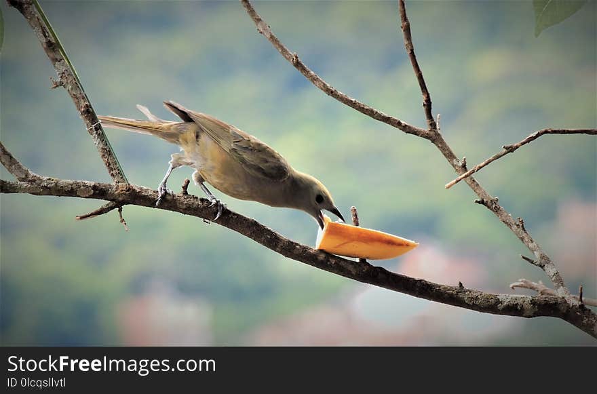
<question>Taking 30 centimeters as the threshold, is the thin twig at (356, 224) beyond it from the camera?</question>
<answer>yes</answer>
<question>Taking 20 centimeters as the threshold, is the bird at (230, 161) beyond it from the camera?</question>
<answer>yes</answer>
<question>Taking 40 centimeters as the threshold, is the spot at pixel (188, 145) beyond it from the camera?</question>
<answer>yes</answer>
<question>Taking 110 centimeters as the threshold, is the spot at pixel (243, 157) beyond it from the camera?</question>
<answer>no</answer>
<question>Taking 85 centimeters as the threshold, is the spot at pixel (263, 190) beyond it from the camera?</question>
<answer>no</answer>
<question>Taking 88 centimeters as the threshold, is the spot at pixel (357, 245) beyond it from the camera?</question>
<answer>no</answer>
